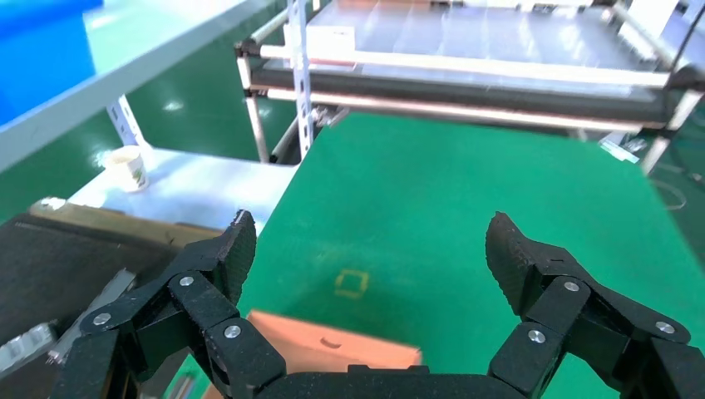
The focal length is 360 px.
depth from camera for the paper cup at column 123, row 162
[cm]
~74.6 cm

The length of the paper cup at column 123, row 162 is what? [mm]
~98 mm

